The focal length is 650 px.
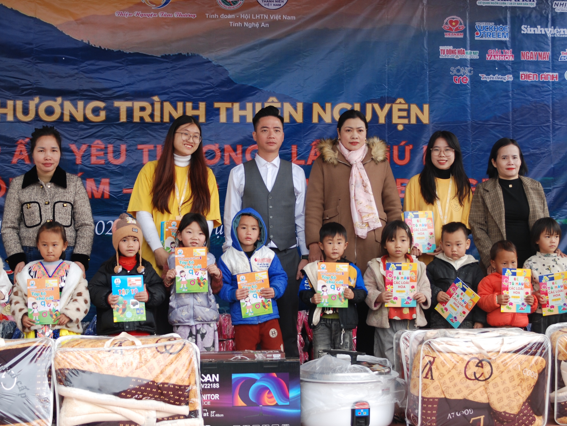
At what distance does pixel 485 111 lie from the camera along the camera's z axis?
5.91 metres

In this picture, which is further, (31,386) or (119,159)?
(119,159)

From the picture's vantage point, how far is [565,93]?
600 cm

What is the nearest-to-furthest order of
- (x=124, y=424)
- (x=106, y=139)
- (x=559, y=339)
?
1. (x=124, y=424)
2. (x=559, y=339)
3. (x=106, y=139)

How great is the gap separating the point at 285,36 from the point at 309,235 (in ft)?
7.06

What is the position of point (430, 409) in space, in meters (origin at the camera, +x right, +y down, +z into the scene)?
(0.75, 0.99, 3.32)

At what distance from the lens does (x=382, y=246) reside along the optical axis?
13.9 feet

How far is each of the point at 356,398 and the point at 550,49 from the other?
415 centimetres

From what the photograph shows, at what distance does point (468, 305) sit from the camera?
13.3 feet

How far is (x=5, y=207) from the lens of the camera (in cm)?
416

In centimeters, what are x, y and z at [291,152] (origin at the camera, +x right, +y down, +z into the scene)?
(7, -53, 577)

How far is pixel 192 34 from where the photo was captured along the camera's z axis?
18.5 ft

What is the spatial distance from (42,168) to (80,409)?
1.83 metres

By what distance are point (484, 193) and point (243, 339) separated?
1949mm

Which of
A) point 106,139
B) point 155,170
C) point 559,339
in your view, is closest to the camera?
point 559,339

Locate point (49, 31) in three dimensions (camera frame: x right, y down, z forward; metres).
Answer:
(-1.97, -1.52, 5.46)

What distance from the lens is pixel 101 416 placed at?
3.01 meters

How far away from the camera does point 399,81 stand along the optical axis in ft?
19.1

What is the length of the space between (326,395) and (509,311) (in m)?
1.33

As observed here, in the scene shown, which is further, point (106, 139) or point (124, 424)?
point (106, 139)

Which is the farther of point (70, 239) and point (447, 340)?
point (70, 239)

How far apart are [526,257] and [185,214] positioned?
2.34 meters

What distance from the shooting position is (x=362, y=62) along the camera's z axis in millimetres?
5801
